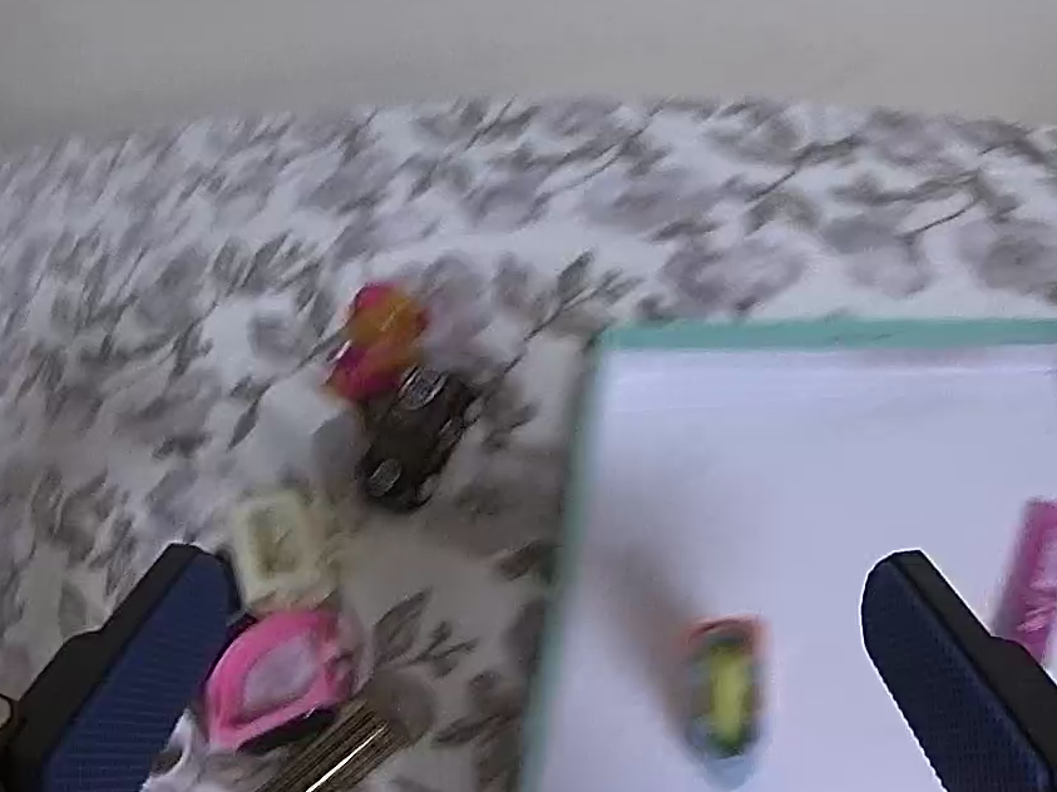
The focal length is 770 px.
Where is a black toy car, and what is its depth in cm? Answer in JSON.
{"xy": [423, 417], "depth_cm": 32.8}
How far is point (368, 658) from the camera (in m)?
0.282
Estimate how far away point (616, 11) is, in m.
0.475
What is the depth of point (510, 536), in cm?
31.0
